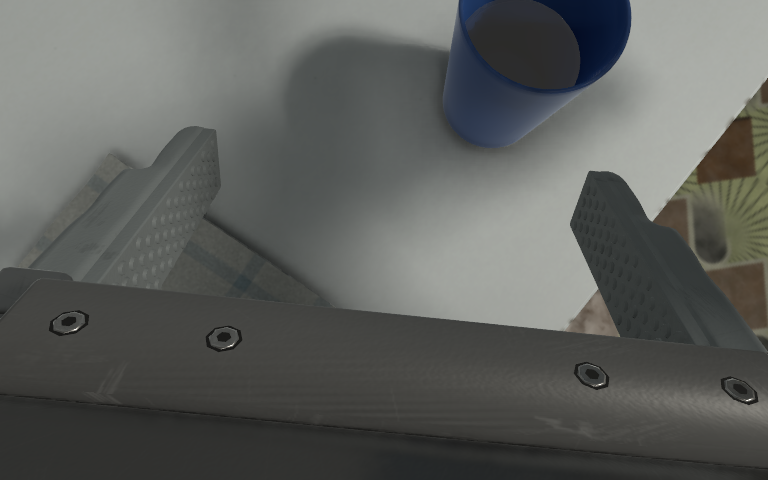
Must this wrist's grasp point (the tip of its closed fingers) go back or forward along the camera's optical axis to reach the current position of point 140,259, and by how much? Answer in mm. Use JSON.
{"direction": "back", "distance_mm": 50}

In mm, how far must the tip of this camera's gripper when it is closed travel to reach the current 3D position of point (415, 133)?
162

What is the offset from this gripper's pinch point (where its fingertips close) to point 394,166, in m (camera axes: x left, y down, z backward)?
(-0.001, -0.025, -0.151)

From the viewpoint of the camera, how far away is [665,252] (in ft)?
0.403

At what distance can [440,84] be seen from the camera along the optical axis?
32.2 cm

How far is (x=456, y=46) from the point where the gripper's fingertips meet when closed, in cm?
10.7

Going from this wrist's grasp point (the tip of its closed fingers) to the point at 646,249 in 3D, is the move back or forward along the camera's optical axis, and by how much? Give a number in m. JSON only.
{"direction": "back", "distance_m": 0.038}

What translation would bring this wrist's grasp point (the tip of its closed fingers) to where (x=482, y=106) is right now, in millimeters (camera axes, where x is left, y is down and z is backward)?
(-43, -45, -92)

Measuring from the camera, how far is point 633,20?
333 millimetres

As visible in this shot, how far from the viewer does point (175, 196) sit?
0.129 m

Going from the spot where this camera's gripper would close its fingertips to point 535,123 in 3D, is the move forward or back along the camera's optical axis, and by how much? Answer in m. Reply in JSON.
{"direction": "forward", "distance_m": 0.107}

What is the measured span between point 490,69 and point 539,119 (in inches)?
2.19

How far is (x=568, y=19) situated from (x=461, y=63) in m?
0.069

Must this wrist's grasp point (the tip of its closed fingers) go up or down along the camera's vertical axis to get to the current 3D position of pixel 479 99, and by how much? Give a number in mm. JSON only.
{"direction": "up", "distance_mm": 48}

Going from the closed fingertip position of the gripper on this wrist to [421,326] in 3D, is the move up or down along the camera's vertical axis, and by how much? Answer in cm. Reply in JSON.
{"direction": "down", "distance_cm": 3.2}

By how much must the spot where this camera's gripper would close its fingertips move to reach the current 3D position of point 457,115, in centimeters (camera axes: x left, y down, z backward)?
(-3.6, -5.0, -12.9)

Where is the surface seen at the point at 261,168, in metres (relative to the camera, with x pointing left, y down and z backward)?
(0.072, -0.042, -0.310)

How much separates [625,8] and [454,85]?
0.270 ft

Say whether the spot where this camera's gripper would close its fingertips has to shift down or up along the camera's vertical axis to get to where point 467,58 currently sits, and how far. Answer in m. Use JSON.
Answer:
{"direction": "up", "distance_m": 0.060}

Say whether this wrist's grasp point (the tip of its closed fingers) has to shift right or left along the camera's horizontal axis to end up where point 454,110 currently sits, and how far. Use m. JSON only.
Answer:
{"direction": "right", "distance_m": 0.034}
